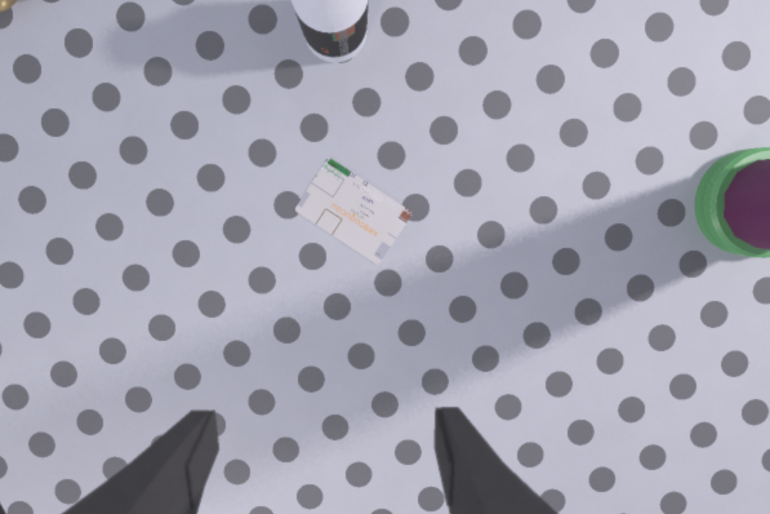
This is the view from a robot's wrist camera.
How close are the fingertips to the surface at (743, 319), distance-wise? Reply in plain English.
Around 437 mm, I'd say.
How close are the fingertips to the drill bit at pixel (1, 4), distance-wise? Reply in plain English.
Around 438 mm, I'd say.
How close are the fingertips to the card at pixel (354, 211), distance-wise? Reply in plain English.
Around 270 mm, I'd say.
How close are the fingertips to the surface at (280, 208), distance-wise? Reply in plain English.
Around 277 mm, I'd say.
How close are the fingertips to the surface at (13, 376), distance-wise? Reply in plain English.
Around 410 mm, I'd say.
